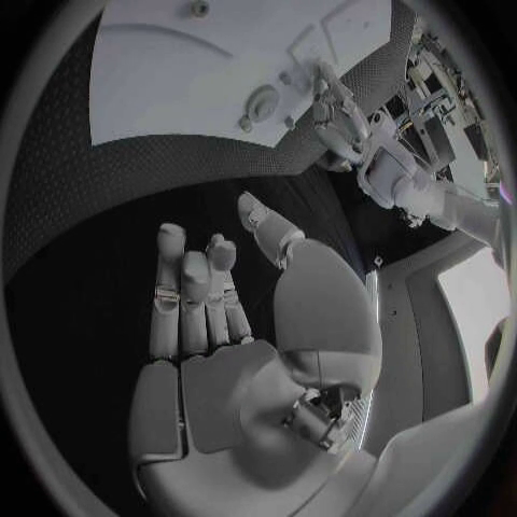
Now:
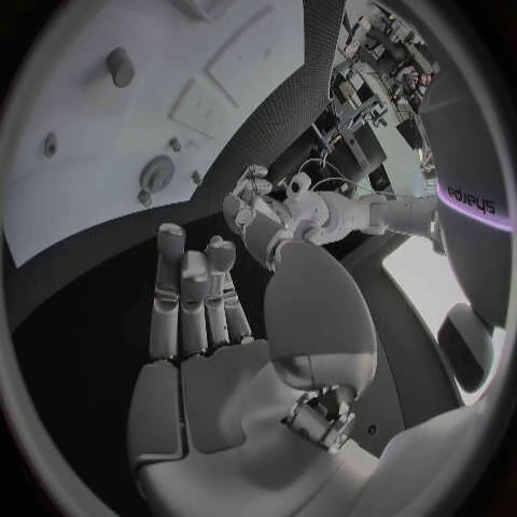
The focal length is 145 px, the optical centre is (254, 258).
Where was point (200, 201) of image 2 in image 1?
[281, 153]
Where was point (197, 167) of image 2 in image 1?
[292, 111]
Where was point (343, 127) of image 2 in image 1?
[413, 115]
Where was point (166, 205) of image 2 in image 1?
[253, 143]
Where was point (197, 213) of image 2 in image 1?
[273, 168]
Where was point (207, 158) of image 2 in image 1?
[300, 107]
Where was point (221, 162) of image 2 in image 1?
[309, 116]
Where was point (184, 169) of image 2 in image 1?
[284, 108]
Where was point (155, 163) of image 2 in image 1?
[264, 90]
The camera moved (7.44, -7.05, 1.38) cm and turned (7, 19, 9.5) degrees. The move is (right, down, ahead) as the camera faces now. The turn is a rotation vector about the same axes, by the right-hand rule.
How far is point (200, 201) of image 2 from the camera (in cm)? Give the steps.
Match in image 1: (281, 153)
Lens distortion: too large to triangulate
Estimated depth ≈ 45.4 cm
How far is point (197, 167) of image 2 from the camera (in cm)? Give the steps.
Match in image 1: (292, 111)
Lens distortion: too large to triangulate
Estimated depth ≈ 28.2 cm
